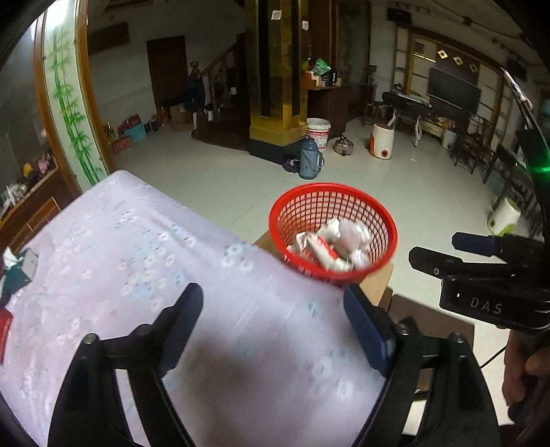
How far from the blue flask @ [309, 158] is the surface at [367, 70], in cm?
364.9 centimetres
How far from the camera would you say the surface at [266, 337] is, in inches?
8.5 inches from the camera.
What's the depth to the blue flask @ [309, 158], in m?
The camera is 1.699 metres from the blue flask @ [309, 158].
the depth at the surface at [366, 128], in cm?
Roughly 307.7 centimetres from the viewpoint.
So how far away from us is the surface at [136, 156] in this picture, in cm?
260.7 centimetres from the camera.
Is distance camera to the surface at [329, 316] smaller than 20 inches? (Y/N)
Y
